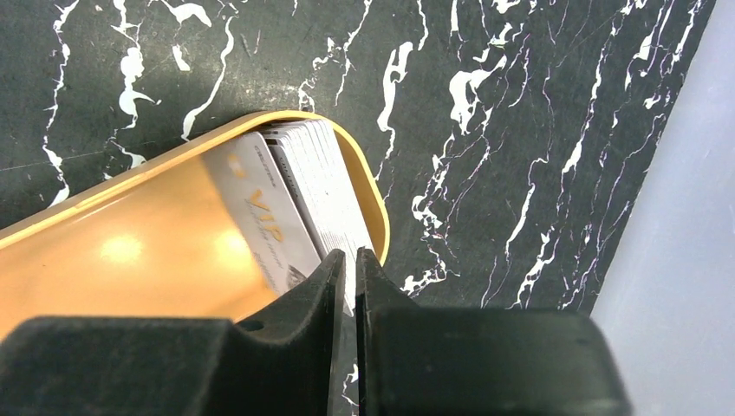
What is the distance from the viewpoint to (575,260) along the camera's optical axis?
34.1 cm

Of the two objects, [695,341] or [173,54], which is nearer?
[173,54]

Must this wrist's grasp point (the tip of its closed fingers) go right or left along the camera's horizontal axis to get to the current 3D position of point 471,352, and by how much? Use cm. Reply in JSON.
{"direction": "right", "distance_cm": 1.7}

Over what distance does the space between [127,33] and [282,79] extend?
6.8cm

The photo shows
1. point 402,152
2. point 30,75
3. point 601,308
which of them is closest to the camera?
point 30,75

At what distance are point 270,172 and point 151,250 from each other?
0.079 metres

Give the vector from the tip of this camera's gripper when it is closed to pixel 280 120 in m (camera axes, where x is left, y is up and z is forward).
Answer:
(0.031, 0.058, 0.016)

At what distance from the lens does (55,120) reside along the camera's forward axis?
0.155 meters

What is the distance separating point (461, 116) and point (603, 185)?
17.5cm

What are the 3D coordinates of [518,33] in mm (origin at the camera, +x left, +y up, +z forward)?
(-100, 118, 247)

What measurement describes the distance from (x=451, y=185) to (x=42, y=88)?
0.218 metres

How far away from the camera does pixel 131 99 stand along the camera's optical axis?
0.165 m

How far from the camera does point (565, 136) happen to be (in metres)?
0.292

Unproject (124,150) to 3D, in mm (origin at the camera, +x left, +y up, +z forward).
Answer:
(110, 28, 169)

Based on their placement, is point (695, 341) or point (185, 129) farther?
point (695, 341)

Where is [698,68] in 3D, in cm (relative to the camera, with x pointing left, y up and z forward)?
(-30.8, 13.4, 34.7)

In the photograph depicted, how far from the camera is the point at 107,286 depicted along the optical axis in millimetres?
177

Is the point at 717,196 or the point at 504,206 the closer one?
the point at 504,206

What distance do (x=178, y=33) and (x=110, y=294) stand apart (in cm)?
12.6

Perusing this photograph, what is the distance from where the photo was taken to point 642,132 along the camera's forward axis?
335 millimetres

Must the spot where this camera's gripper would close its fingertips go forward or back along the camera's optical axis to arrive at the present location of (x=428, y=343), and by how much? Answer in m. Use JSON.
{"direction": "back", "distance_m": 0.117}

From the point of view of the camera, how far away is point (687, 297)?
34.4cm

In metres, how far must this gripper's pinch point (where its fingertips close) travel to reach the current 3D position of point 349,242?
0.021

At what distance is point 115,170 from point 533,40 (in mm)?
262

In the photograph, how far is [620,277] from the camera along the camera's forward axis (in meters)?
0.382

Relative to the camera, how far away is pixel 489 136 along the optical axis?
259 millimetres

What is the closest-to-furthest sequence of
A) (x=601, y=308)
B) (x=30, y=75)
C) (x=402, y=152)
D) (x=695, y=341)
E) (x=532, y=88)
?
(x=30, y=75)
(x=402, y=152)
(x=532, y=88)
(x=695, y=341)
(x=601, y=308)
